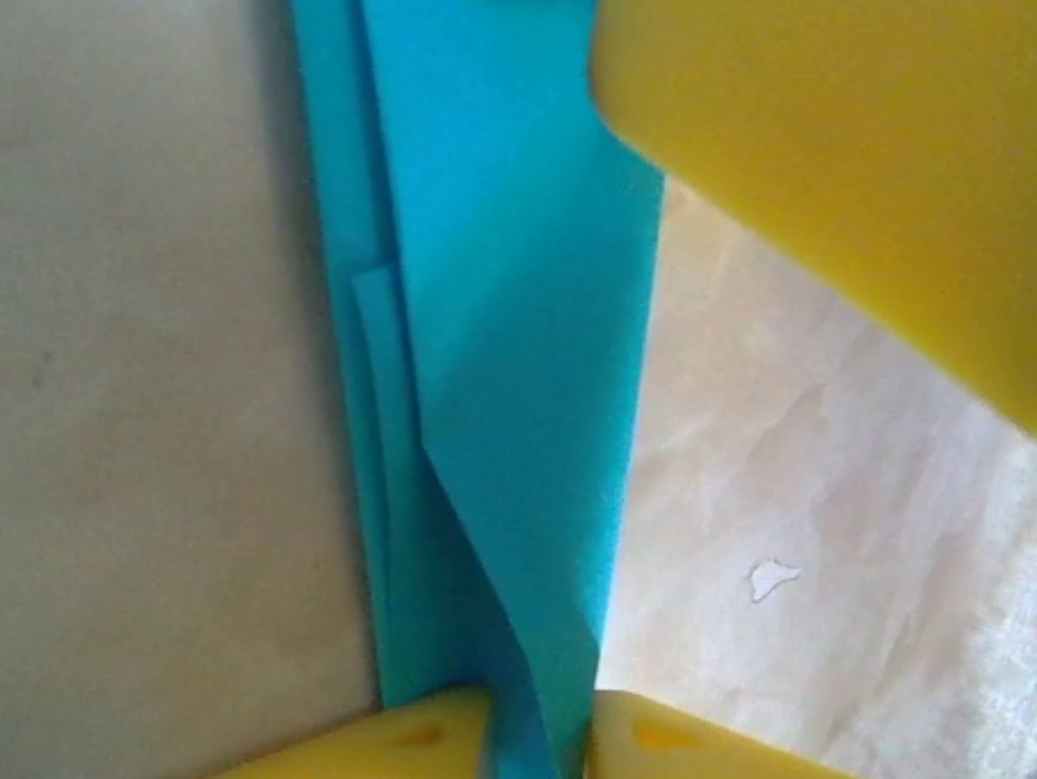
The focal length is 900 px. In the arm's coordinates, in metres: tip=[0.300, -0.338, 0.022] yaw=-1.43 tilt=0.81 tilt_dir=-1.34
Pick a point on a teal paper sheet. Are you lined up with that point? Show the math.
Teal paper sheet: pixel (489, 220)
Going straight down, the gripper lands at: (541, 733)
Offset right in the picture ~ -0.004 m
Offset up in the picture ~ 0.054 m
Picture right, in the arm's axes = (cos(yaw), sin(yaw)) = (cos(-1.43), sin(-1.43)) = (0.140, -0.990)
Picture up, in the arm's axes = (-sin(yaw), cos(yaw)) = (0.990, 0.140)
Move = offset right * picture right + offset up * picture up = -0.004 * (0.140, -0.990) + 0.054 * (0.990, 0.140) = (0.053, 0.012) m
Goal = tip + move = (0.300, -0.338) + (0.053, 0.012) = (0.353, -0.326) m
Length of the move = sqrt(0.053**2 + 0.012**2) = 0.054 m
Lined up (within 0.02 m)? 0.054 >= 0.02, so no
